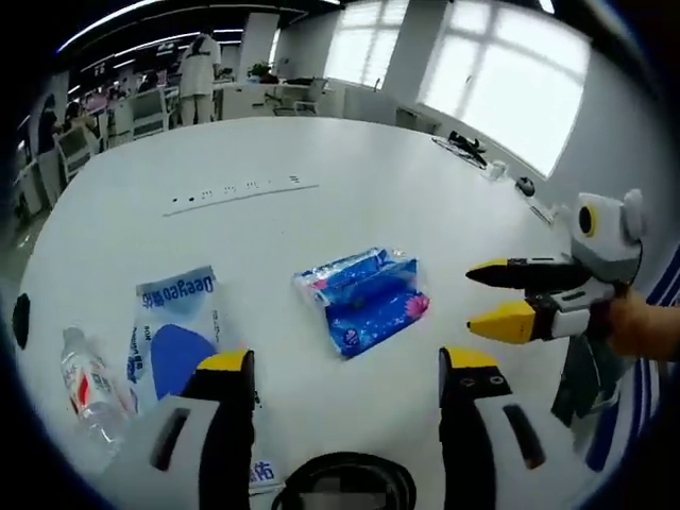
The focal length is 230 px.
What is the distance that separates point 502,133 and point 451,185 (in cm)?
183.7

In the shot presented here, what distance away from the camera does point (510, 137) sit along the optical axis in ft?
5.030

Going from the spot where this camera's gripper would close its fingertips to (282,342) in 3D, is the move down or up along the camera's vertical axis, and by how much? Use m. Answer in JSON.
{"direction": "down", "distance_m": 0.035}

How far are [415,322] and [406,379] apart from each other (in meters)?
0.073

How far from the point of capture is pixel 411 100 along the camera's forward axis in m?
2.318

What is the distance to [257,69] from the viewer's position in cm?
229.9

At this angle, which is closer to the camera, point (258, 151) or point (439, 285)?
point (439, 285)

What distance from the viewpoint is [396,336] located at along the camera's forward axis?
227 mm

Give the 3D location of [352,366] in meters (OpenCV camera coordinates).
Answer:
(0.005, 0.107, 0.193)

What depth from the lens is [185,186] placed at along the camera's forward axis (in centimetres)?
32.7

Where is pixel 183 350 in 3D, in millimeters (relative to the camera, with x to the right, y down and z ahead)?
(-145, 86, 145)

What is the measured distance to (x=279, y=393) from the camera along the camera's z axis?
0.159 m

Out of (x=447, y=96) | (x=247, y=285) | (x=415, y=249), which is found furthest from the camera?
(x=447, y=96)

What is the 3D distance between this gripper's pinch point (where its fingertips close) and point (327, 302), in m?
0.073

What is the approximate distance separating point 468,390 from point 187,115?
2810 millimetres

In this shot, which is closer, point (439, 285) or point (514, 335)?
point (514, 335)

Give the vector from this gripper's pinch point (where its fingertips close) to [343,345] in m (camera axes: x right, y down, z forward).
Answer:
(-0.001, 0.036, 0.071)

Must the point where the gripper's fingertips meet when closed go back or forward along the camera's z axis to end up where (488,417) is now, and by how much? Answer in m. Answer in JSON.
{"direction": "back", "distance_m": 0.077}

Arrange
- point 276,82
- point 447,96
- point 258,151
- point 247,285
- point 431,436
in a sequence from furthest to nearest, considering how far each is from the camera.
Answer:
point 276,82, point 447,96, point 258,151, point 247,285, point 431,436

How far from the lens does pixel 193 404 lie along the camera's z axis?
0.050 meters

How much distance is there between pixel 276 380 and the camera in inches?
6.55

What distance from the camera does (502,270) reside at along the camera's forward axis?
0.187m

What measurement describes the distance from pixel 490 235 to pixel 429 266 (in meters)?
0.265

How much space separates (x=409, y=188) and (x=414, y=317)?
0.358m

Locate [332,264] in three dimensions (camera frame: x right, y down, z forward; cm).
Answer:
(-1.8, 1.3, 27.2)

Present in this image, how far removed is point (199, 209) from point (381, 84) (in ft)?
11.199

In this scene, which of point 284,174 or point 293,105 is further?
point 293,105
